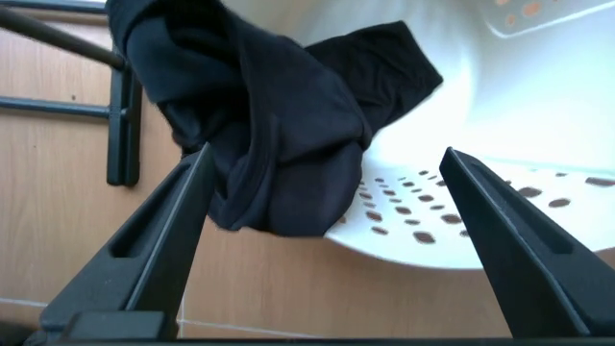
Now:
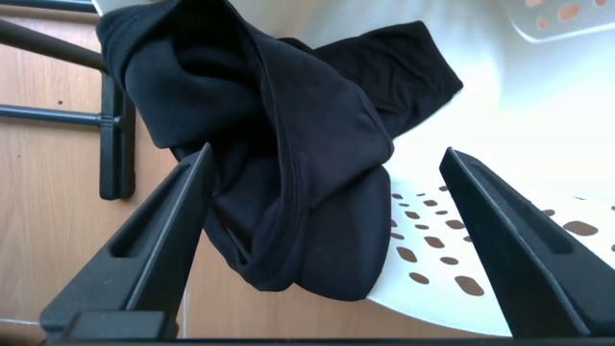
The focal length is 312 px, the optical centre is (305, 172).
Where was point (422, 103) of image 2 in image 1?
[405, 96]
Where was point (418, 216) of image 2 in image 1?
[394, 193]
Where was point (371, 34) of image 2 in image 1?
[357, 32]
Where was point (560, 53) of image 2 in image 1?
[527, 47]
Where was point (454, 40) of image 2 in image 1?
[435, 40]
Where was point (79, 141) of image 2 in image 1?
[89, 133]
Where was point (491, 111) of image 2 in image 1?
[469, 103]
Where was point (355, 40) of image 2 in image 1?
[342, 38]
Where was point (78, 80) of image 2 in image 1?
[90, 76]
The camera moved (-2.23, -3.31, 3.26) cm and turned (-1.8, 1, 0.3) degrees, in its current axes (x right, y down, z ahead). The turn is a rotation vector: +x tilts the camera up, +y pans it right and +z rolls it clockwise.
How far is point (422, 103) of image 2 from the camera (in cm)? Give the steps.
Match in image 1: (405, 96)
Lens distortion: small
Without the rotation = (405, 96) rotated by (1.8, -1, -0.3) degrees = (399, 85)
Shift in x = 399 - 422 = -23 px
Pixels from centre = 399 - 305 = 94 px
Depth = (focal length * move right - pixels from centre * move ahead) / shift = (312 * (-2.23) - 94 * 3.26) / (-23) = (-695.76 - 306.44) / (-23) = -1002.2 / (-23) = 43.6 cm
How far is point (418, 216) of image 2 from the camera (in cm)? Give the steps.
Match in image 1: (394, 193)
Lens distortion: small
Without the rotation = (394, 193) rotated by (1.8, -1, -0.3) degrees = (388, 183)
Shift in y = 183 - 216 = -33 px
Pixels from centre = 183 - 172 = 11 px
Depth = (focal length * move down - pixels from centre * move ahead) / shift = (312 * (-3.31) - 11 * 3.26) / (-33) = (-1032.72 - 35.86) / (-33) = -1068.58 / (-33) = 32.4 cm
